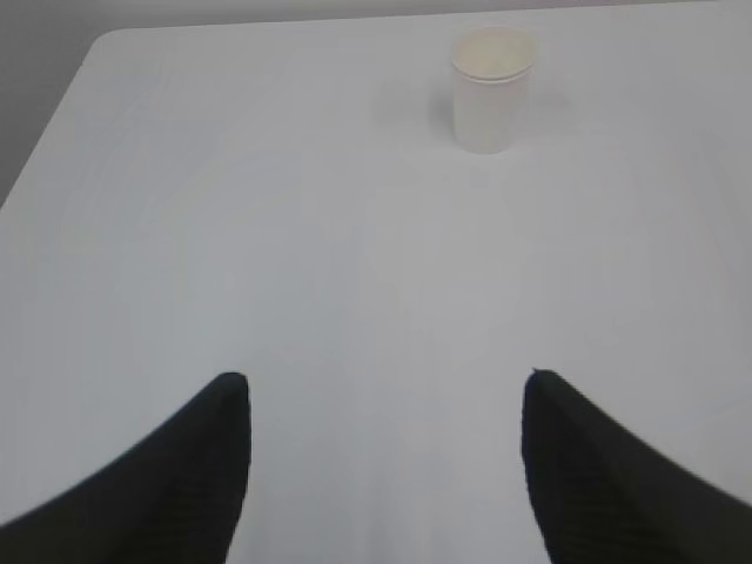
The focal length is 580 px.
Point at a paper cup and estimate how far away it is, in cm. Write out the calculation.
Pixel: (491, 58)
Edges: (493, 27), (493, 152)
Apparent size = 152 - 27 = 125 px
Actual size ≈ 10.2 cm
Depth = focal length × actual size / apparent size = 580 × 10.2 / 125 = 47.3 cm
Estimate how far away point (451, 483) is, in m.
0.337
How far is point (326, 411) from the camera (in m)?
0.369
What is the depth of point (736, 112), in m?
0.524
